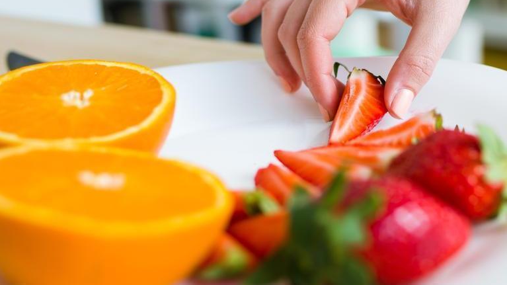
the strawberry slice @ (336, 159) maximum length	4cm
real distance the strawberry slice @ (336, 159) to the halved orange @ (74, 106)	9cm
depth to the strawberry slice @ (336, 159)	33cm
